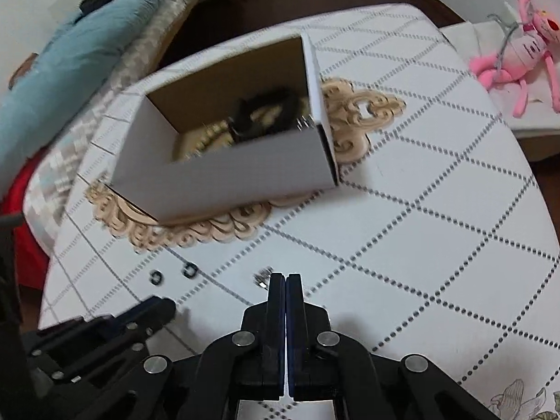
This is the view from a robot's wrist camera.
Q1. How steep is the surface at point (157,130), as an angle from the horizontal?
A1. 90°

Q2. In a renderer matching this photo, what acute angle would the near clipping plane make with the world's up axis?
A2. 57°

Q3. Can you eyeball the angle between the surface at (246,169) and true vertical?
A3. 0°

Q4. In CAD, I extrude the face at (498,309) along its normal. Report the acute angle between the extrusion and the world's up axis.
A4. 0°

